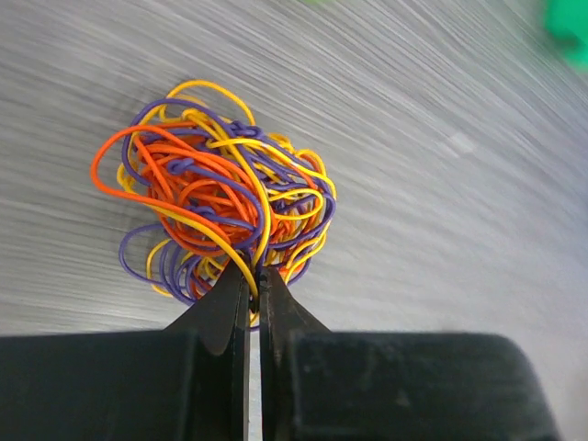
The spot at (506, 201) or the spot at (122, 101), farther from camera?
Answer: the spot at (506, 201)
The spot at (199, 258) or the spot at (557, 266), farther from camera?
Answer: the spot at (557, 266)
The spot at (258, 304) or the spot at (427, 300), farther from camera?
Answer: the spot at (427, 300)
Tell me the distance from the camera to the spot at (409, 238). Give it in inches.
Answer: 9.9 inches
